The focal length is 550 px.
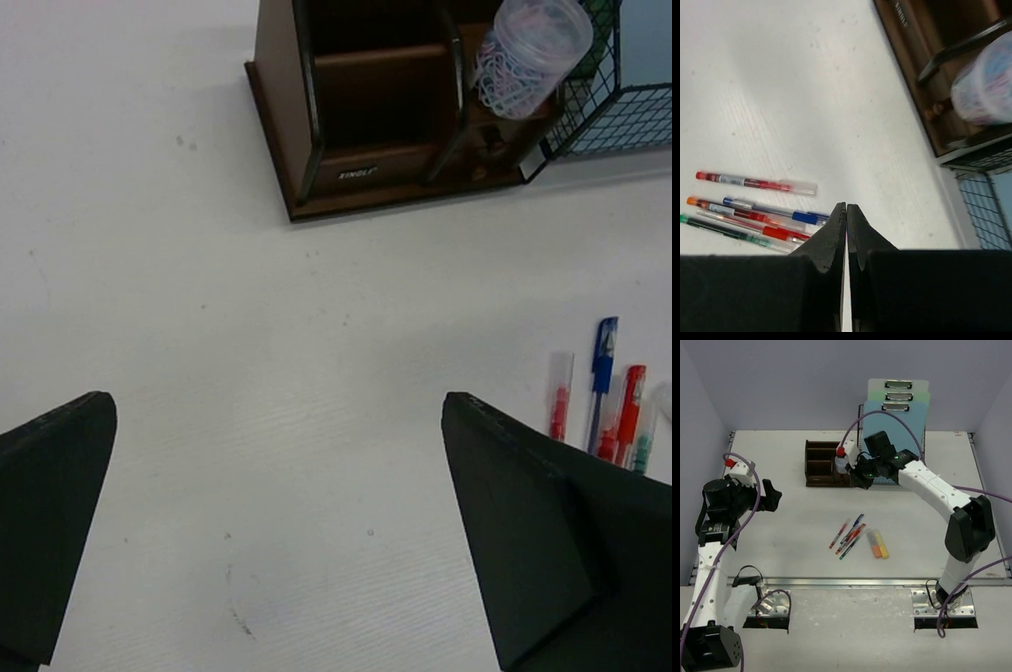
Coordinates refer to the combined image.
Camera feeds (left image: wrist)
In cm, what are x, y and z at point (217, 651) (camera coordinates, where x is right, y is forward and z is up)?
(-7.0, 31.6, -18.7)

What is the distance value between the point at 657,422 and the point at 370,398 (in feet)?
0.74

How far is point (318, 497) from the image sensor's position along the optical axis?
0.36 meters

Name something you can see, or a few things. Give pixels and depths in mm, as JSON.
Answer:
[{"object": "organizer", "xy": [368, 107], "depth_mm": 385}, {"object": "desk", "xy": [98, 309], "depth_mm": 361}]

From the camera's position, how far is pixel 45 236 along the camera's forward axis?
368 millimetres

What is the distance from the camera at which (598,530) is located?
0.245 ft

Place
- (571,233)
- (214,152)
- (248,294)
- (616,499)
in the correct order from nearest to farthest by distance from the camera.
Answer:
(616,499), (248,294), (214,152), (571,233)

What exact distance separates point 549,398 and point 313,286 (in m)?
0.19

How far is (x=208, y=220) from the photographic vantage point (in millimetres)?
399

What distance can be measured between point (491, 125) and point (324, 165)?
0.12m

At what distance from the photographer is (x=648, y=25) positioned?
38.6cm

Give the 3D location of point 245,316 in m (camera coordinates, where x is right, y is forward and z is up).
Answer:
(-0.064, 0.383, 0.013)

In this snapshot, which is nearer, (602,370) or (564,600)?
(564,600)

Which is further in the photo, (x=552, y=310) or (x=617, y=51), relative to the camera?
(x=552, y=310)

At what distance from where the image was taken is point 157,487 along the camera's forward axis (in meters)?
0.34

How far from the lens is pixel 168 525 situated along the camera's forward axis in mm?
331

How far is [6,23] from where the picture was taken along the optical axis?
41.2cm

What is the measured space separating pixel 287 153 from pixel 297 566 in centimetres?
28.0
